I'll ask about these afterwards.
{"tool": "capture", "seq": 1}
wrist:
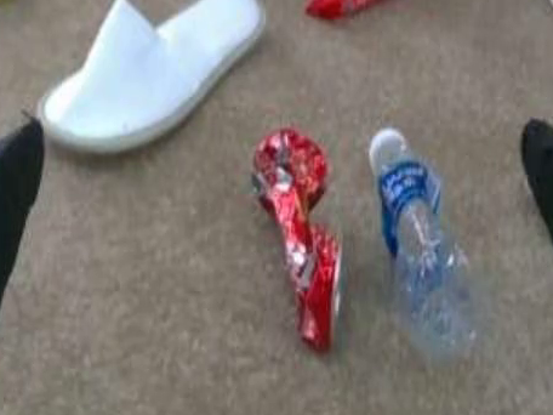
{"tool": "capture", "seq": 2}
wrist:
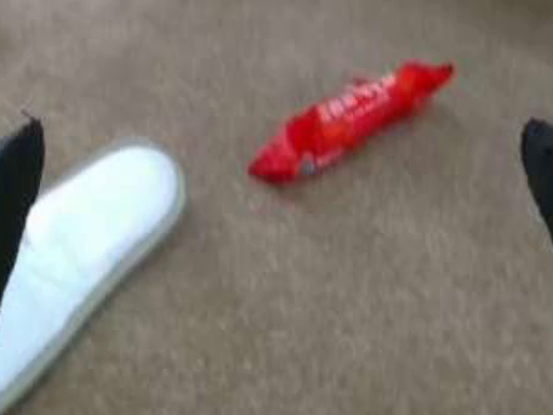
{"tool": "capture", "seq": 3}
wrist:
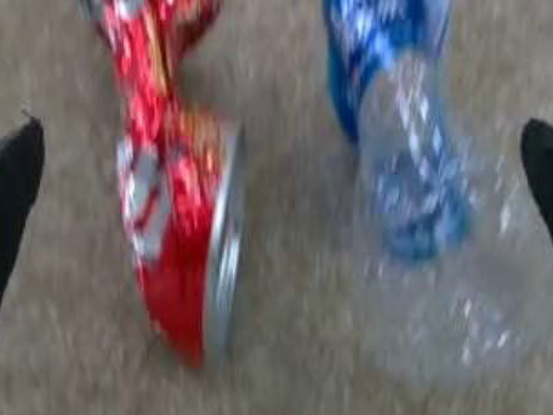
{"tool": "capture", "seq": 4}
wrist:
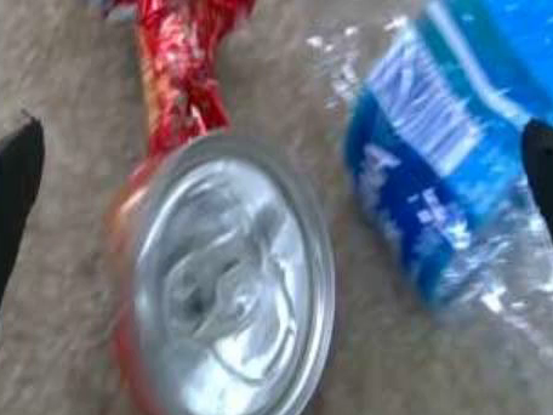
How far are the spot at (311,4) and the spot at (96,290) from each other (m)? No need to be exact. 0.11 m.
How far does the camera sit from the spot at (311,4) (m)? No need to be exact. 0.22 m.
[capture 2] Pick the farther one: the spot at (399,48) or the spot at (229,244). The spot at (399,48).
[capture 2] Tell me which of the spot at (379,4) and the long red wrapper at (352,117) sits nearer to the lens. The long red wrapper at (352,117).
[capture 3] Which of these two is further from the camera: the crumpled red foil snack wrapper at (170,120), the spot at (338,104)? The spot at (338,104).
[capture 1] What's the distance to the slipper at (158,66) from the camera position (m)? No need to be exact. 0.52 m.
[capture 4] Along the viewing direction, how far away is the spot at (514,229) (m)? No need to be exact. 0.16 m.
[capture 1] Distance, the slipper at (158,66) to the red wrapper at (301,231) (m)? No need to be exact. 0.21 m.
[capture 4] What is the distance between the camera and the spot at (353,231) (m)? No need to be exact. 0.18 m.
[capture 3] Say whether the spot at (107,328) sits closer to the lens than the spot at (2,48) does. Yes.
